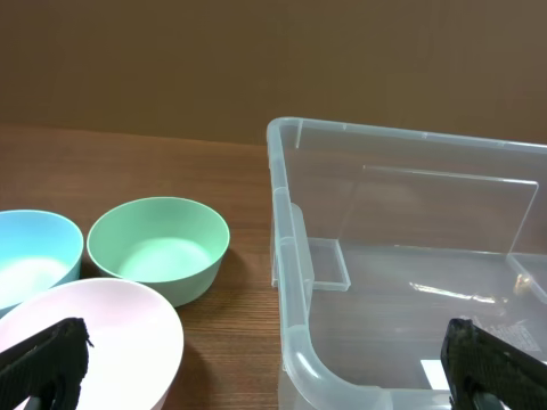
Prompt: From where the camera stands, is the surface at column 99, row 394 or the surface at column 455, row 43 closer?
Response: surface at column 99, row 394

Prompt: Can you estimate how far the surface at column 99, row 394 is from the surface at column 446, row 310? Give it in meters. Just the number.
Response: 0.296

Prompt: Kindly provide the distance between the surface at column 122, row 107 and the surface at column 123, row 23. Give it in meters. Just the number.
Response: 0.121

